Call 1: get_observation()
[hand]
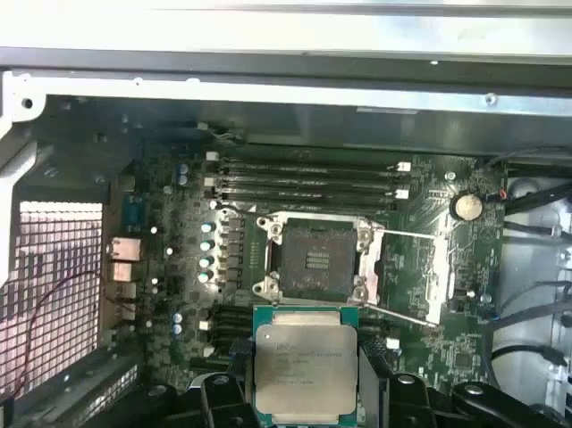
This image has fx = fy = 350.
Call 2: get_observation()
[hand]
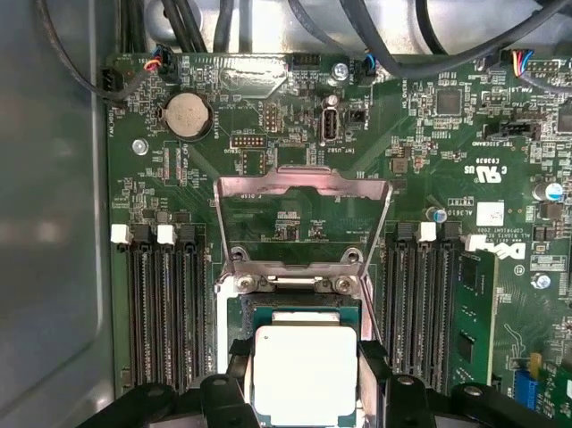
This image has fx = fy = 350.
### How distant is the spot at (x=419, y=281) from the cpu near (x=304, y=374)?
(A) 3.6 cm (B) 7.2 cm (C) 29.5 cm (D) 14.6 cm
B

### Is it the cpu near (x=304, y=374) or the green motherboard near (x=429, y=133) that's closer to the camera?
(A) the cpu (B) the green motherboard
A

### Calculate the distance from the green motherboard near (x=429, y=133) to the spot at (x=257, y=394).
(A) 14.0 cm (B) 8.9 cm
A

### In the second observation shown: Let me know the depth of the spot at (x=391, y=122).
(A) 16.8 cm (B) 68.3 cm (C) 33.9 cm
A

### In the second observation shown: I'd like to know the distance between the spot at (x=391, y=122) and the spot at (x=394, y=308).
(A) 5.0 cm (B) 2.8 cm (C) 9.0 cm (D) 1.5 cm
C

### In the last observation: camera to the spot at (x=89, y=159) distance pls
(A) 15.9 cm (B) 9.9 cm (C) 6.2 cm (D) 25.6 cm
A

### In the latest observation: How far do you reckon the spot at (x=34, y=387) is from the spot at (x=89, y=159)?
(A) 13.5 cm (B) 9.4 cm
B

